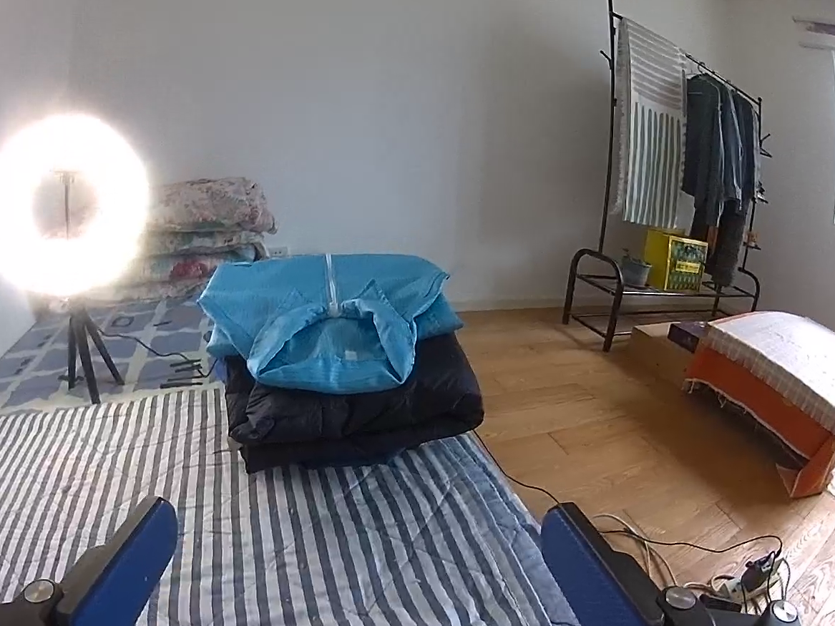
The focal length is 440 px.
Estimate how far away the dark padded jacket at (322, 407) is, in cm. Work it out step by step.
Real span ≈ 28.1 cm
Edges: (228, 418), (480, 389)
Span in the image = √((480 − 228)² + (418 − 389)²) = 254 px
Depth = focal length × real span ÷ span in the image = 440 × 28.1 ÷ 254 = 48.7 cm
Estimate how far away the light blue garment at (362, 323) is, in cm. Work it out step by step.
Real span ≈ 31.6 cm
Edges: (213, 326), (460, 322)
Span in the image = √((460 − 213)² + (326 − 322)²) = 247 px
Depth = focal length × real span ÷ span in the image = 440 × 31.6 ÷ 247 = 56.3 cm
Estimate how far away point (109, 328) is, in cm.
96.4
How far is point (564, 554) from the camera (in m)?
0.095
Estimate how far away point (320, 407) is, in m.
0.462
